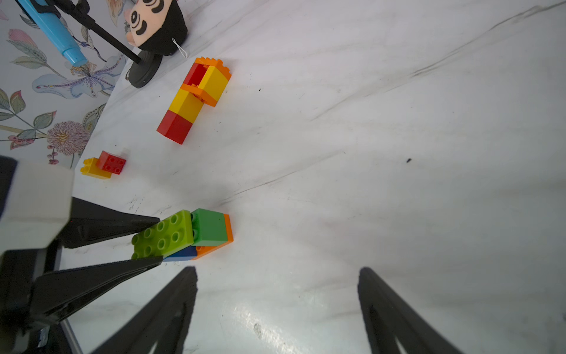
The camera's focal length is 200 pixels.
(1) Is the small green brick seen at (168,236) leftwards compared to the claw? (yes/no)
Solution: Yes.
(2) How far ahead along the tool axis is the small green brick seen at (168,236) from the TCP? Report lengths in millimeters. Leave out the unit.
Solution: 71
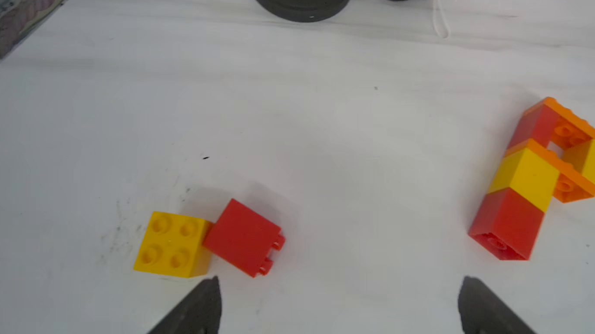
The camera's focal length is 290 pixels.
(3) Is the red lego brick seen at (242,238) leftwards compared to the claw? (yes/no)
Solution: Yes.
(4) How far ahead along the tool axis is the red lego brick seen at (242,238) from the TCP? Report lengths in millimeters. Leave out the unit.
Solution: 75
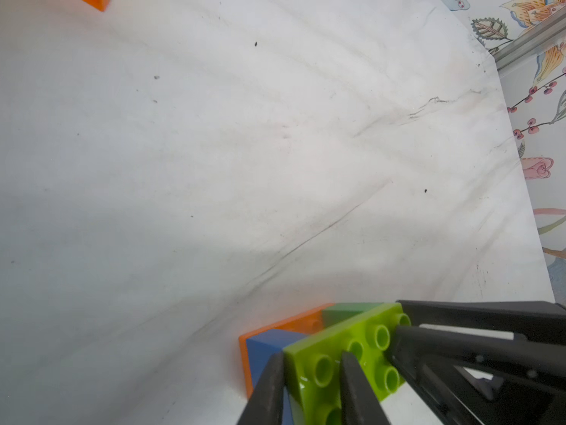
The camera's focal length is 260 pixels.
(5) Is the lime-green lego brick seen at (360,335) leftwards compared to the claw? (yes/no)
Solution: No.
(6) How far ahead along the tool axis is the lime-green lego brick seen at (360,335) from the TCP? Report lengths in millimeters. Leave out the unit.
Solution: 12
